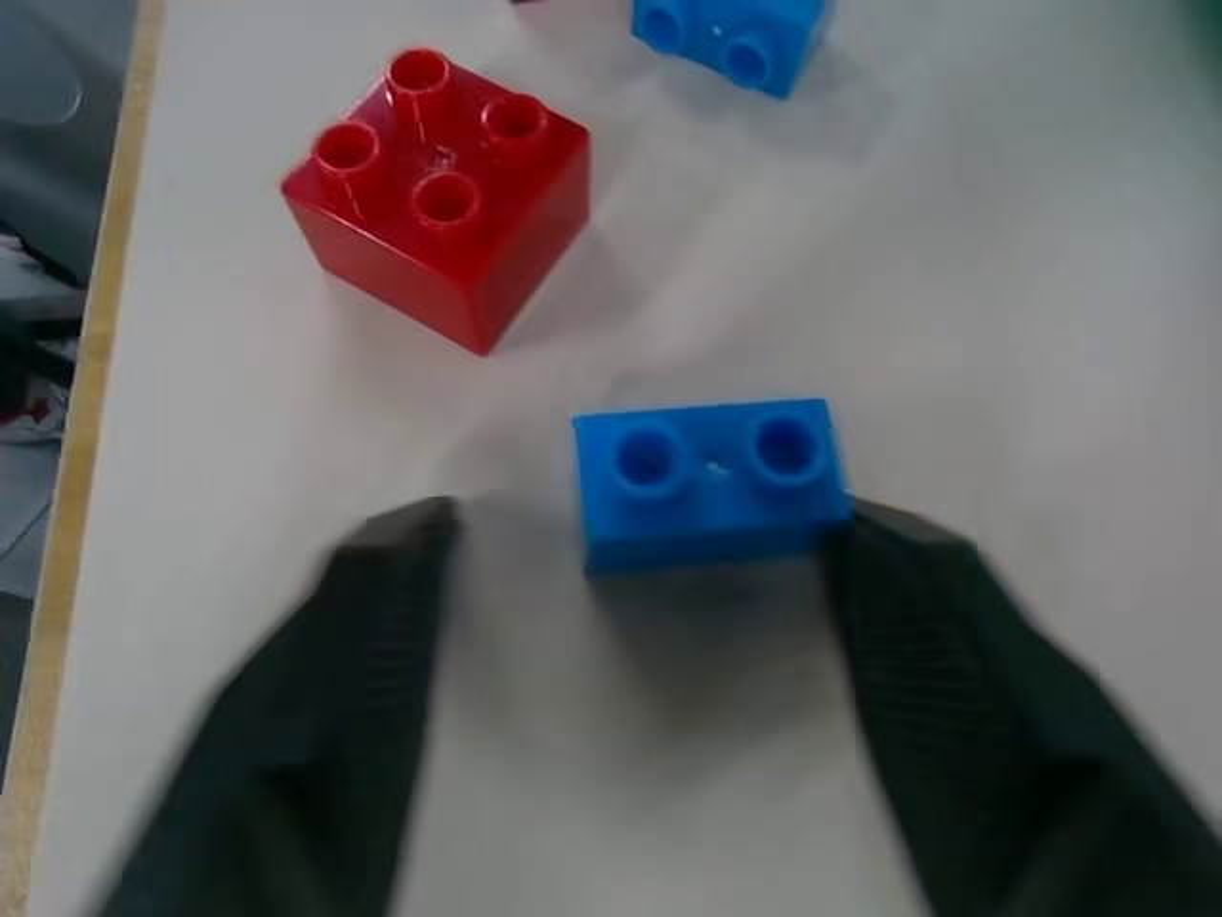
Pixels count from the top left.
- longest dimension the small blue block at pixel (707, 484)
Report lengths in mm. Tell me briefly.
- That's around 33 millimeters.
